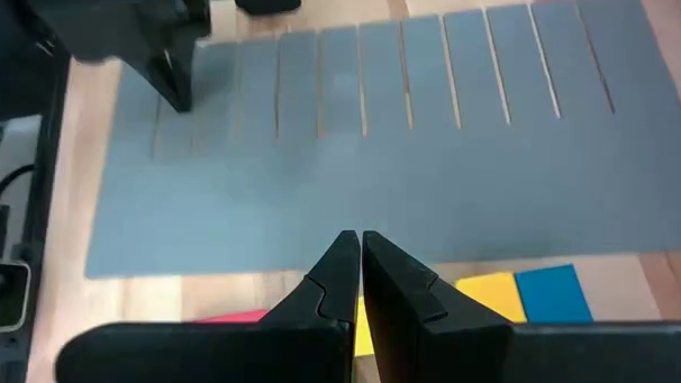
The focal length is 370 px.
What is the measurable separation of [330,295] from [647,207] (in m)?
0.235

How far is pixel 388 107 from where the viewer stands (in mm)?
257

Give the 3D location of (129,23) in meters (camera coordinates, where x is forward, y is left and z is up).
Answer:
(0.165, 0.098, 0.079)

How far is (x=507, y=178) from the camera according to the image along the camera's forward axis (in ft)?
0.760

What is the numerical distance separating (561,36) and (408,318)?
0.898 feet

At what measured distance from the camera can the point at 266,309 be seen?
22.6 centimetres

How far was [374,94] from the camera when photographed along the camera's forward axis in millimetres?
261

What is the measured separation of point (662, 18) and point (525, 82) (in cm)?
10.3

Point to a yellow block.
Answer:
(486, 291)

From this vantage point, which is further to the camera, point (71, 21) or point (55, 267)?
point (55, 267)

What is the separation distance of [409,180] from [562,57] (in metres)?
0.137

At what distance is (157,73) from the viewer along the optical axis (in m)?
0.241

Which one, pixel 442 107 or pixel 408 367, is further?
pixel 442 107

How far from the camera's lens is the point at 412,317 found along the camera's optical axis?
6.1cm

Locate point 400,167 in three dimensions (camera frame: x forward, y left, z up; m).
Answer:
(0.243, -0.039, 0.016)

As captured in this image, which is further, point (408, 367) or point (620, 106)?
point (620, 106)

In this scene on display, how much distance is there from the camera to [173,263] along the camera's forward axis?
0.243m

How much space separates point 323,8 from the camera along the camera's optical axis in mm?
291
